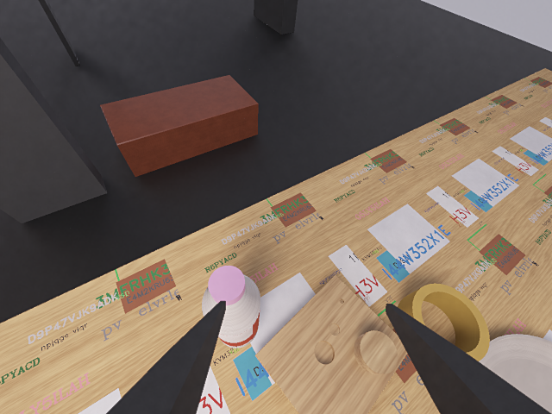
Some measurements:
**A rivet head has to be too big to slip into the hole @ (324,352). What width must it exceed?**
approximately 0.027 m

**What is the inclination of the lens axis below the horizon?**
approximately 54°

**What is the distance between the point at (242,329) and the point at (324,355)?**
approximately 0.158 m

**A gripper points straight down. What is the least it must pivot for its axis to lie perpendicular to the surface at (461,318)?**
approximately 90°

